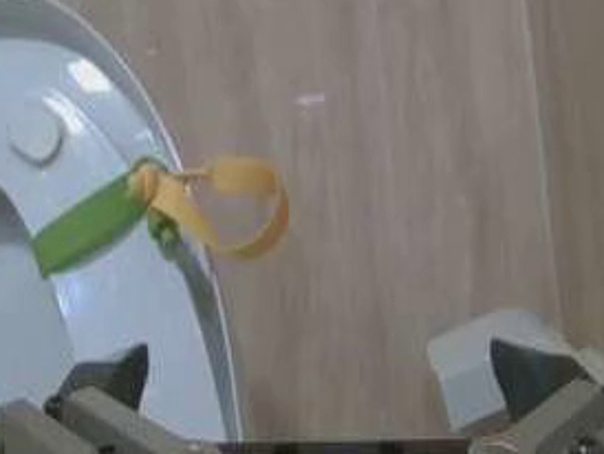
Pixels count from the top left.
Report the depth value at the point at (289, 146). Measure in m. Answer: The camera is 0.72 m from the point at (289, 146).
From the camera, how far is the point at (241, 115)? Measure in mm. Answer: 718 mm, roughly.
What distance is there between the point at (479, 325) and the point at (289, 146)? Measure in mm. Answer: 222 mm
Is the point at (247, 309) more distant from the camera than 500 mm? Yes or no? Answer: yes
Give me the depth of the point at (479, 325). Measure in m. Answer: Maybe 0.66 m.
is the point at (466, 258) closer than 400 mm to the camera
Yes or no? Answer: no
